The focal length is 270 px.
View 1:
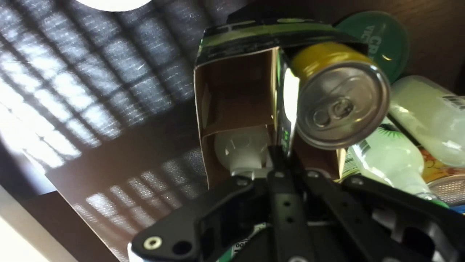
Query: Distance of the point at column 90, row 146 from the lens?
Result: 348 mm
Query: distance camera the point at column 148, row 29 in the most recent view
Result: 271 mm
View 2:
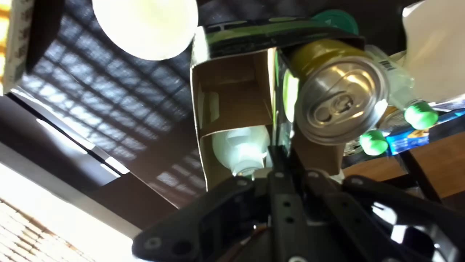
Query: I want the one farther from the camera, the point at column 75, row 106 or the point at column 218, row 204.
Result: the point at column 75, row 106
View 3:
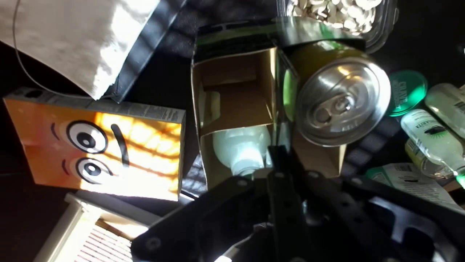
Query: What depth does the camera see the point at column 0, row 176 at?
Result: 578 mm
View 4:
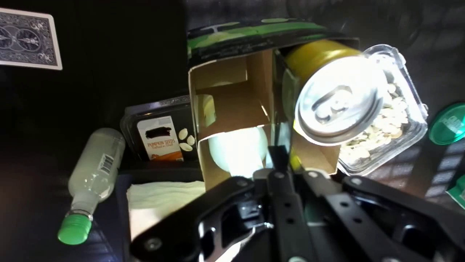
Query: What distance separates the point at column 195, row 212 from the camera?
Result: 100 mm
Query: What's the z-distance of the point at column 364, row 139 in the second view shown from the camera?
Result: 307 mm
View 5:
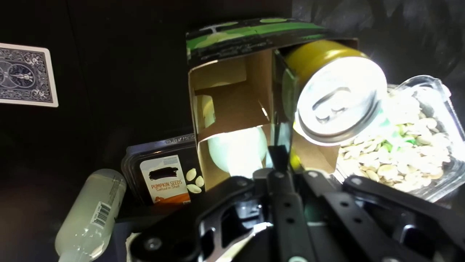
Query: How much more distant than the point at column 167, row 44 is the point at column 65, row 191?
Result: 70 mm
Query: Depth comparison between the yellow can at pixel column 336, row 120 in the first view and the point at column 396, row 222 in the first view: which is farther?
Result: the yellow can at pixel column 336, row 120 in the first view
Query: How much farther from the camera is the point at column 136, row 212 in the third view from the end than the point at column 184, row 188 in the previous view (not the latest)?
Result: 229 mm
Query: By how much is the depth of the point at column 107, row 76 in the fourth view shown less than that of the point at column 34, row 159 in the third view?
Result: 152 mm
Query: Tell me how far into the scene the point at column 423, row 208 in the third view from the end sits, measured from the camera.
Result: 102 mm
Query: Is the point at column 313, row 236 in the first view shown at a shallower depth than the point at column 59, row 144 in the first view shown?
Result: yes
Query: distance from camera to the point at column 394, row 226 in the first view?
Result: 106 mm
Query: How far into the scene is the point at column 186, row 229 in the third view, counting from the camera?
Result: 91 mm
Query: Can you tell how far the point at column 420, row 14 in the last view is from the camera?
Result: 300 mm
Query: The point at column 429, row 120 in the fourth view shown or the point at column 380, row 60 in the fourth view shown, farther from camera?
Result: the point at column 429, row 120 in the fourth view shown
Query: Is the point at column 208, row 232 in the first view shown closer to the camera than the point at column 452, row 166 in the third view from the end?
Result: yes
